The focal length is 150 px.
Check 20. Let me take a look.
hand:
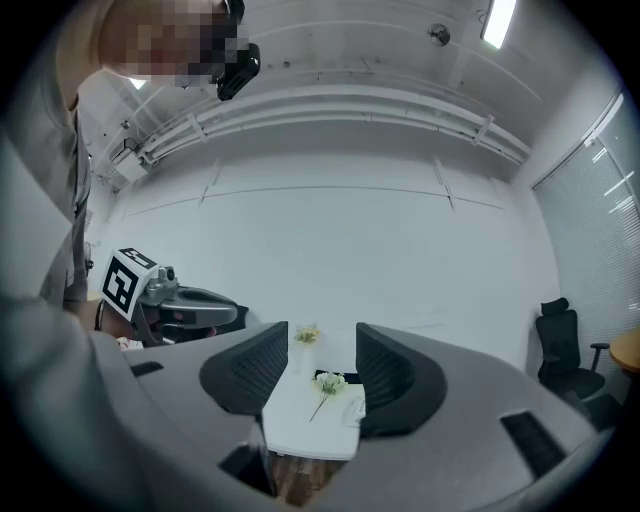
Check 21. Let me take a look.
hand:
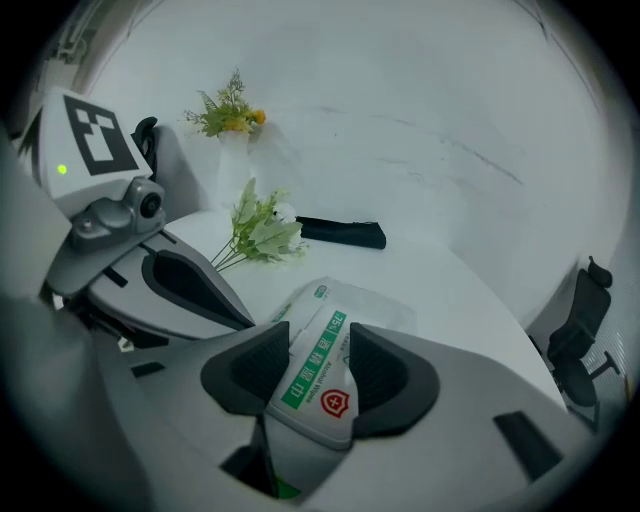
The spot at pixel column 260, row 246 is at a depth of 19.8 centimeters.
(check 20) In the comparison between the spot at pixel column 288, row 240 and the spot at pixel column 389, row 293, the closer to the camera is the spot at pixel column 389, row 293.
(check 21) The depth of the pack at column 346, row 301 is 13.6 centimeters.
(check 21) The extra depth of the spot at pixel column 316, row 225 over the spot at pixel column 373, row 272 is 11.5 centimeters.
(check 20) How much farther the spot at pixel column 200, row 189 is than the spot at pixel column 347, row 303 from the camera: 40.1 centimeters.
